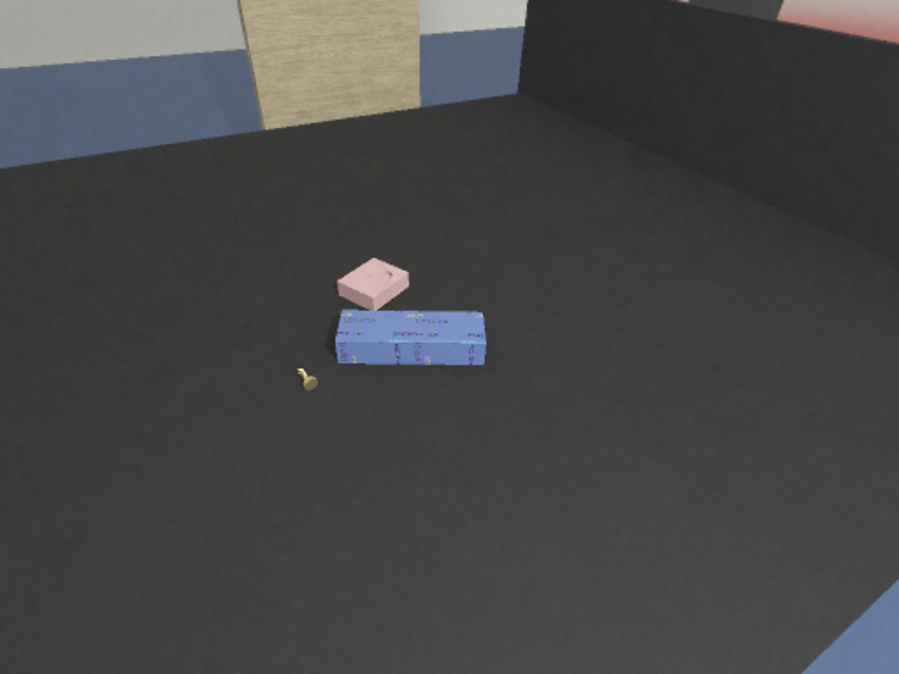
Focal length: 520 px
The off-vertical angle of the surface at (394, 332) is 88 degrees.
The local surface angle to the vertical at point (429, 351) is 1 degree.
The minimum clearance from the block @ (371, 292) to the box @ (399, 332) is 4.0cm.
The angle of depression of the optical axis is 40 degrees.
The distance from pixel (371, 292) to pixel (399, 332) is 9.8cm.
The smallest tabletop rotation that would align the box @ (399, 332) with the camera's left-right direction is 1 degree.
